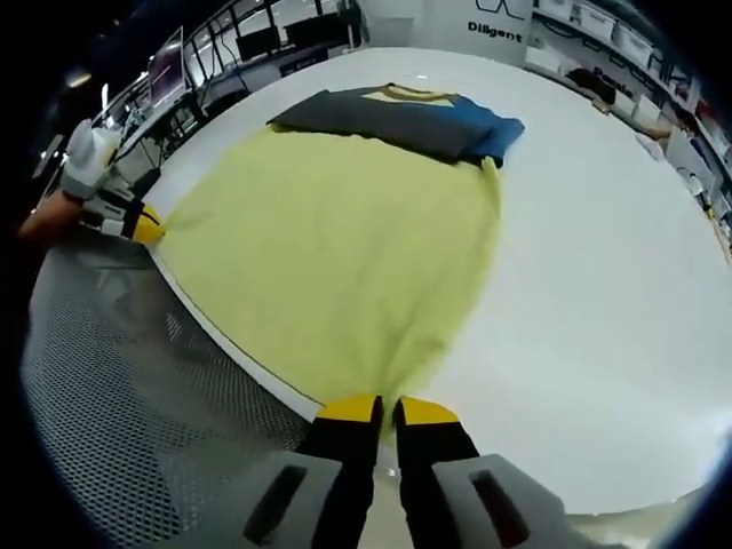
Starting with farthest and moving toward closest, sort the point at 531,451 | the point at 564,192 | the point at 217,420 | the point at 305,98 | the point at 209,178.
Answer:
the point at 305,98, the point at 209,178, the point at 564,192, the point at 217,420, the point at 531,451

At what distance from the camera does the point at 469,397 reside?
0.117 meters

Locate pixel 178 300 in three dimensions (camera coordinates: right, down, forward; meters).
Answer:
(-0.187, 0.013, 0.169)

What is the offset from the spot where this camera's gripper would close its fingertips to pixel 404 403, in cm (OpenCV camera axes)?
(0.0, -0.2, -2.7)

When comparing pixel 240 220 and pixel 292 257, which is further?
pixel 240 220

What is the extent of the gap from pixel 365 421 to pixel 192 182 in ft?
1.277

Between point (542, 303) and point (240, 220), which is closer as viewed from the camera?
point (542, 303)

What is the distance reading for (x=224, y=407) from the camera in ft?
0.402

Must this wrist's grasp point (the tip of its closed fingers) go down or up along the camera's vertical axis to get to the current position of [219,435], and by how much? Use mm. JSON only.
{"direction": "down", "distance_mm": 44}

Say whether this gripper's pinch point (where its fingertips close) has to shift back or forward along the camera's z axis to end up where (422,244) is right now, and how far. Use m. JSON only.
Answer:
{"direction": "forward", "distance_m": 0.037}

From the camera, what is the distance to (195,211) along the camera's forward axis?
219 mm

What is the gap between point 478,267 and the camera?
0.499 feet

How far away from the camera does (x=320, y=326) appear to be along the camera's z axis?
0.461ft

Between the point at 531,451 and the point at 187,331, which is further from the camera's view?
the point at 187,331

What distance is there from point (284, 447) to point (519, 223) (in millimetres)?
230

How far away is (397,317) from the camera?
0.459 feet

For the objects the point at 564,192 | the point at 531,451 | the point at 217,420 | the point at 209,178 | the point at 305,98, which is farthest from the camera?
the point at 305,98

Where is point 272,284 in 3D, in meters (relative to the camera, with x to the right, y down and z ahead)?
(-0.076, -0.002, 0.161)

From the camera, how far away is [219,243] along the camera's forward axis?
186 millimetres

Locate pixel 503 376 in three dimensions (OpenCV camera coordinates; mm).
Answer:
(73, 52, 120)

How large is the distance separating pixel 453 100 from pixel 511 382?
37.7 cm

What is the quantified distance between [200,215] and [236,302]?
145 mm

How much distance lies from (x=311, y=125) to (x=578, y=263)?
0.342 meters

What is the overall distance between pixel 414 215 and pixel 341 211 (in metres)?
0.058

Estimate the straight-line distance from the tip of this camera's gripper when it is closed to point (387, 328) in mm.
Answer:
33

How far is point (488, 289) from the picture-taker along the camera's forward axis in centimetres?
14.5

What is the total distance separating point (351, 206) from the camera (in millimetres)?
187
